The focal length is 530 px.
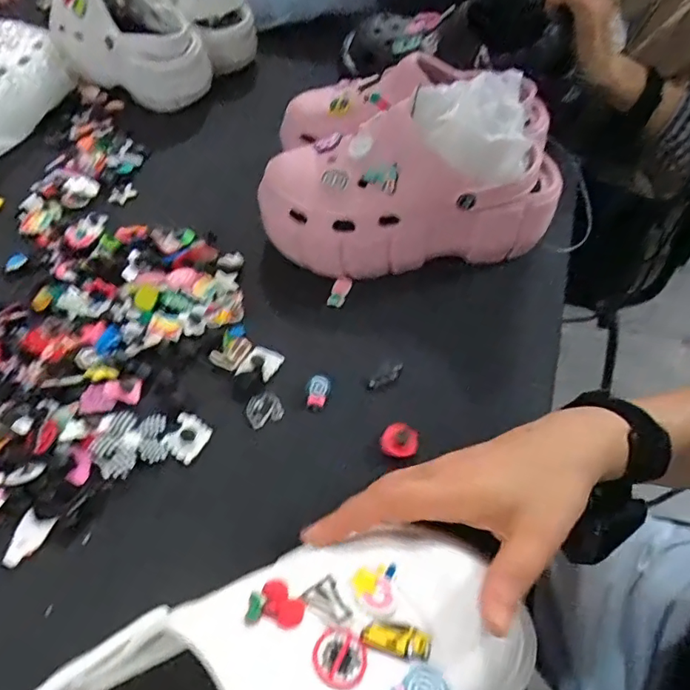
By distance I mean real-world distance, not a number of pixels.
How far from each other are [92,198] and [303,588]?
47.7cm

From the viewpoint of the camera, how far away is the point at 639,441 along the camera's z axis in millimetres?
312

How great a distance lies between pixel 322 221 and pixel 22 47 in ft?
1.579

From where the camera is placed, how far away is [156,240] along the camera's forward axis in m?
0.503

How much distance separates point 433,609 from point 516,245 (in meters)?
0.327

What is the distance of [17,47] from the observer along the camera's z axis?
62.7cm

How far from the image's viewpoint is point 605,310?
0.958 metres

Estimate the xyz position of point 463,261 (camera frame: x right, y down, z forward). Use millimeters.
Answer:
(110, -77, 489)

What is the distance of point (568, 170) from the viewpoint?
489 mm

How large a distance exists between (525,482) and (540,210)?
0.873 ft

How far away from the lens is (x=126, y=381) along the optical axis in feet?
1.365

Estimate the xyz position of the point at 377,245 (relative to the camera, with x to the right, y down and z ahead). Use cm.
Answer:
(2.8, -8.6, 45.8)

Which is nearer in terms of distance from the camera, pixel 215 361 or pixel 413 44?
pixel 215 361

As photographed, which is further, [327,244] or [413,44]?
[413,44]

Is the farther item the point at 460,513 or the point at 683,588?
the point at 683,588

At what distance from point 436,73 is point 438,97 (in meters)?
0.126

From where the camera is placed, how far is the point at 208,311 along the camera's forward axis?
45.0 cm

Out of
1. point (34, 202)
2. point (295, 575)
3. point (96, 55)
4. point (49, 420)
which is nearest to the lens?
point (295, 575)

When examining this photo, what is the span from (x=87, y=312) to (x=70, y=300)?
23 millimetres

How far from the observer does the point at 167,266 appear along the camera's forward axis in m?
0.478

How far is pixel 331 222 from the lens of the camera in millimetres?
441

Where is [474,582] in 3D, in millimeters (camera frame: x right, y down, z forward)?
(63, 115, 257)

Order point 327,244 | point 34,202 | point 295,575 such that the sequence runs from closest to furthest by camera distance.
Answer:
point 295,575 → point 327,244 → point 34,202
